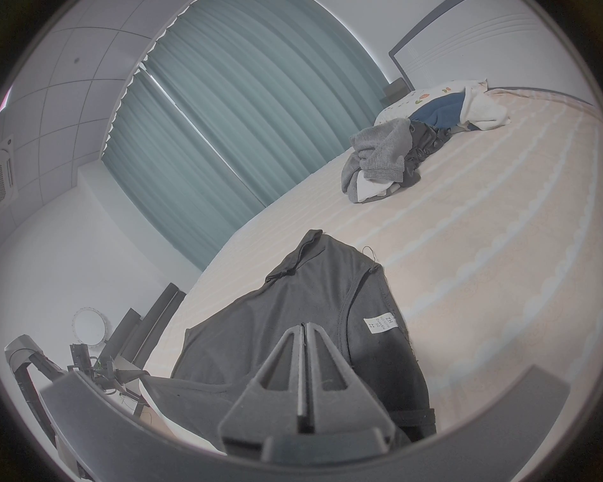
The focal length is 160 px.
Query: I'm checking: the point at (344, 284) further than 10 cm from the camera? (Y/N)
Result: Y
Query: Report the point-to-point distance between the point at (344, 284) and the point at (276, 197). Reply in plain English.
Result: A straight line from the point at (344, 284) to the point at (276, 197) would be 166 cm long.
Query: How far back from the lens is the point at (149, 246)? Reply in plain English.
Result: The depth of the point at (149, 246) is 187 cm.
